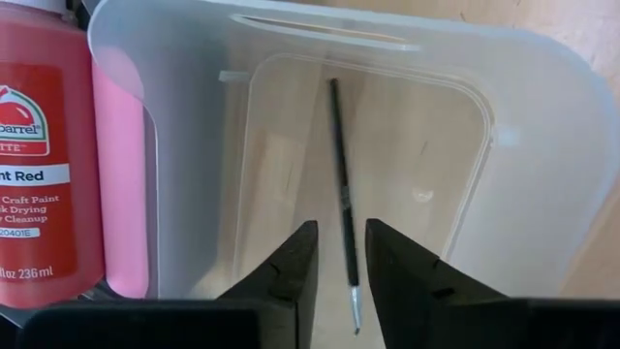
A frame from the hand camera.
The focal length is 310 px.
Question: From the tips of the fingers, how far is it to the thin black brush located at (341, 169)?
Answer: From the end effector fingertips to the thin black brush located at (341, 169) it is 5.7 cm.

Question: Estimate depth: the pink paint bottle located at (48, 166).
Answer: From where the picture was taken, the pink paint bottle located at (48, 166) is about 13.9 cm away.

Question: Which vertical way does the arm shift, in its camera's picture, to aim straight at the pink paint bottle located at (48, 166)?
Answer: To be aimed dead at the pink paint bottle located at (48, 166), I should move in my camera view up.

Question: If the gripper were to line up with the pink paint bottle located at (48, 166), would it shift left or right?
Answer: With the gripper as reference, the pink paint bottle located at (48, 166) sits to the left.

